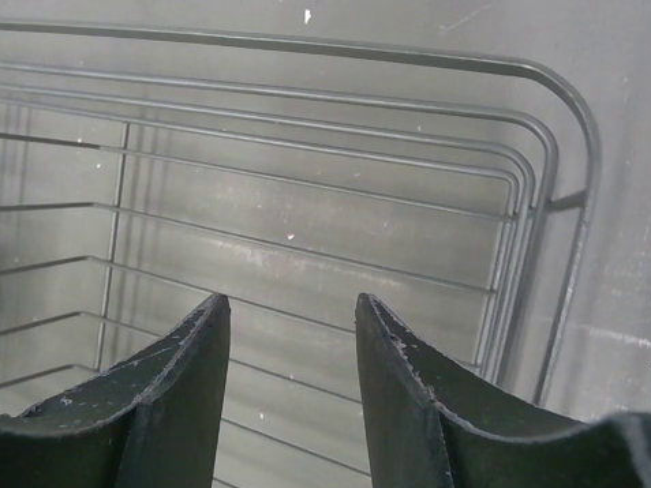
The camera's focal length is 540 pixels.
In the actual world, pixel (18, 33) is how far from pixel (179, 402)?
331 mm

In the actual world, pixel (526, 100) is how far from pixel (382, 21)?
73 mm

In the actual world, pixel (66, 104) is how far from pixel (531, 172)?
262 mm

How far back from the lens is pixel (66, 104)?
312 mm

